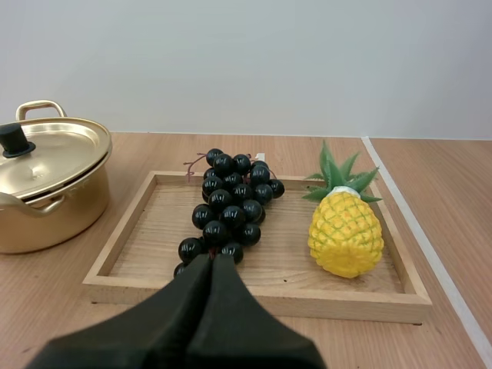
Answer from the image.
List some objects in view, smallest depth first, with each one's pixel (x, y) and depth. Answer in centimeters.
yellow toy pineapple: [345, 239]; 21.4 cm
gold pot: [54, 186]; 24.5 cm
wooden tray: [140, 257]; 26.7 cm
black grape bunch: [237, 190]; 28.1 cm

